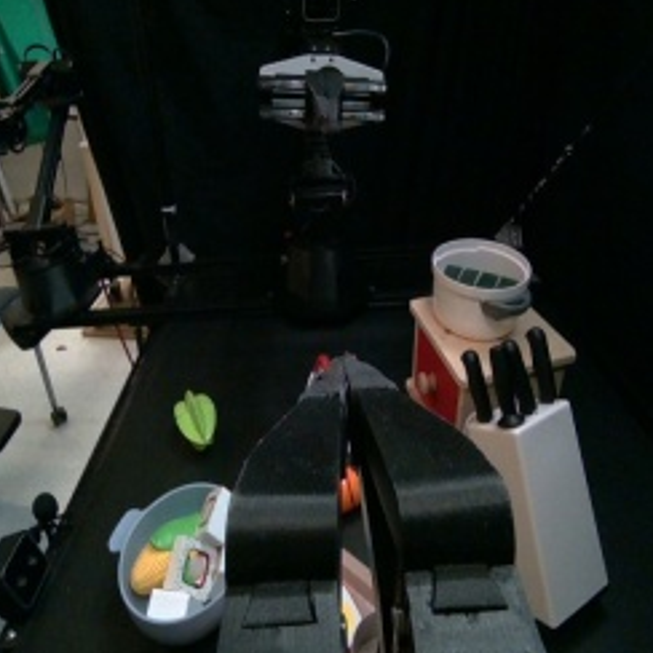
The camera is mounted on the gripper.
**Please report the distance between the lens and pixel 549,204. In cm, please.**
~86.3 centimeters

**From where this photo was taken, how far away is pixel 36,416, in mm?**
~1739 millimeters

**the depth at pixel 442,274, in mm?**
~510 millimeters

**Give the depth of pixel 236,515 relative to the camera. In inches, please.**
~2.8 inches

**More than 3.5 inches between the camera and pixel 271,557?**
No

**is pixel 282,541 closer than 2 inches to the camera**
No

